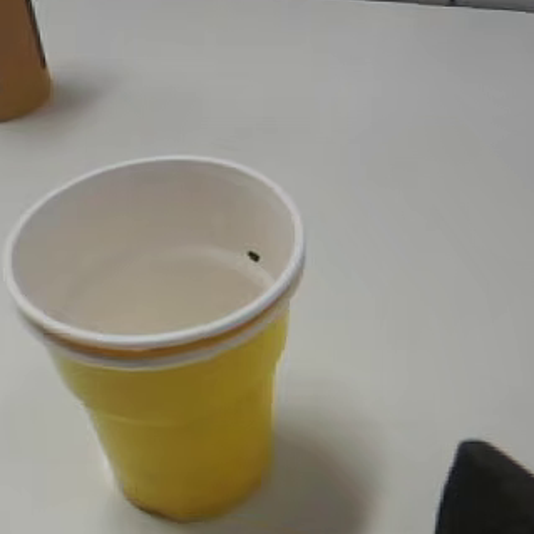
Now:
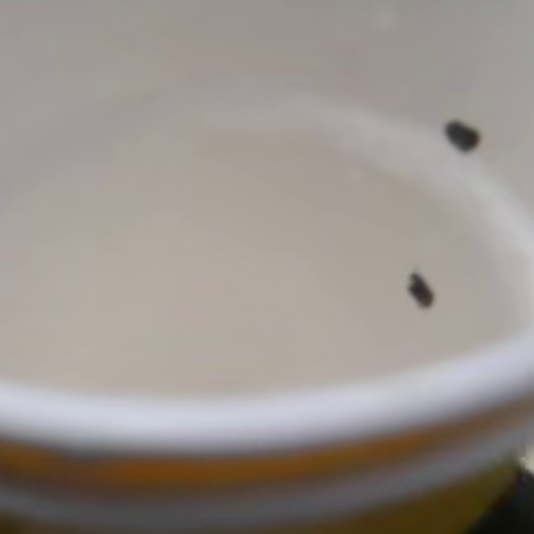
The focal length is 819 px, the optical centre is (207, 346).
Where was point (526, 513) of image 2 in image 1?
on the gripper
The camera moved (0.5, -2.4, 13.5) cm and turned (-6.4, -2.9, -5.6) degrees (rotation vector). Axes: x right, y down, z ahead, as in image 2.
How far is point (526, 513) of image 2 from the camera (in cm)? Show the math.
In image 1: it moves with the camera, so can't triangulate
Depth by eye ≈ 9.9 cm
